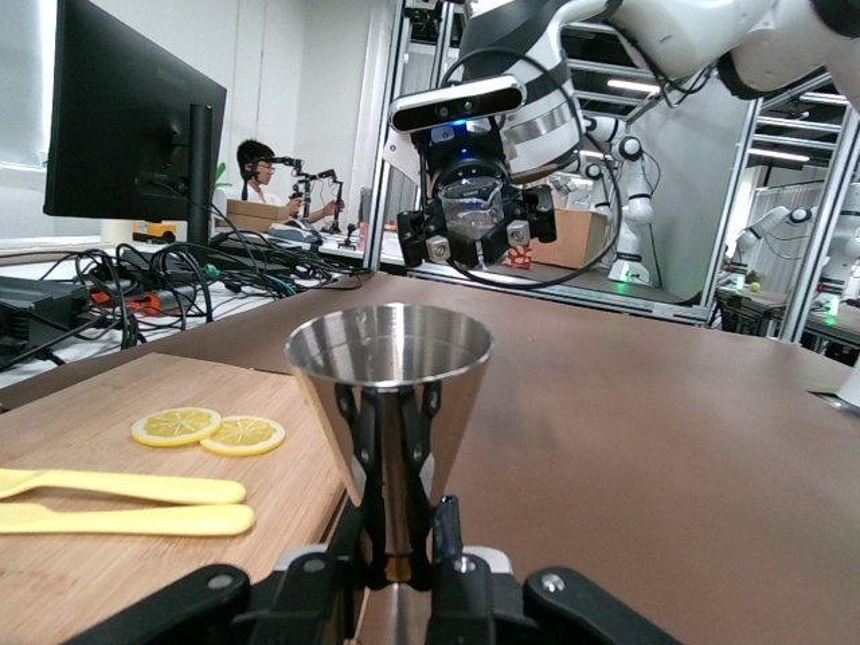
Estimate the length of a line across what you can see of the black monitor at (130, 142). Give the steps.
Real size ≈ 31.7 cm
Edge pixels: (121, 218), (143, 37)
Size in the image = √((143 − 121)² + (218 − 37)²) = 182 px
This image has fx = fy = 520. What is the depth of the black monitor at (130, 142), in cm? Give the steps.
Distance from the camera = focal length × real size / size in the image = 520 × 31.7 / 182 = 90.6 cm
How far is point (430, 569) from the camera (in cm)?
13.5
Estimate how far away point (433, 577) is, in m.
0.119
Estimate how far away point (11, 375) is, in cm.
45.3
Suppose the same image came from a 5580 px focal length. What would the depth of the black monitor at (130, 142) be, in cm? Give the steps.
Distance from the camera = focal length × real size / size in the image = 5580 × 31.7 / 182 = 971.9 cm
